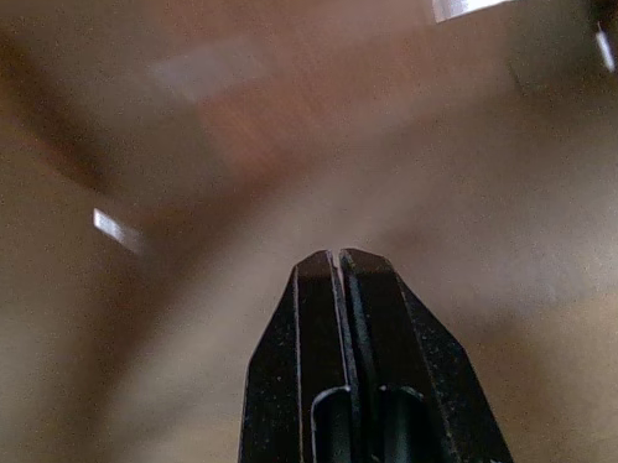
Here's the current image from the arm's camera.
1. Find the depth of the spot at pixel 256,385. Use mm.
67 millimetres
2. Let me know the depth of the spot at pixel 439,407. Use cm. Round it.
6 centimetres
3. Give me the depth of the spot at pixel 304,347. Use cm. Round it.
7 centimetres
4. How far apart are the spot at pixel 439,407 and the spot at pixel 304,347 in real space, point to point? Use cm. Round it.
2 centimetres
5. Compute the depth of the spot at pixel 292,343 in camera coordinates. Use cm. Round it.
7 centimetres
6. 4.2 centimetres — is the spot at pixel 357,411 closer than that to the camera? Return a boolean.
false
